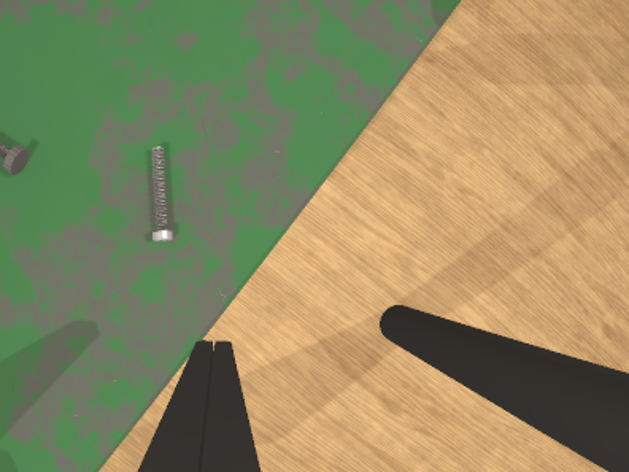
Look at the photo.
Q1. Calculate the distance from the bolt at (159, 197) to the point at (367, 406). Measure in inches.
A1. 41.3

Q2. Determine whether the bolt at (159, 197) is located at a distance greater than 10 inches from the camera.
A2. Nope.

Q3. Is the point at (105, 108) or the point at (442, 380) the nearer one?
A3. point at (105, 108)

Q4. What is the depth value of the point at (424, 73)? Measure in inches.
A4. 47.7

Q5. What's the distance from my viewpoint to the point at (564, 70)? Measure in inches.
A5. 49.8

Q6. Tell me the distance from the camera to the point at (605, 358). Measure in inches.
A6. 48.8

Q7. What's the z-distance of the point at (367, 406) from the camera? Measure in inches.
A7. 45.5

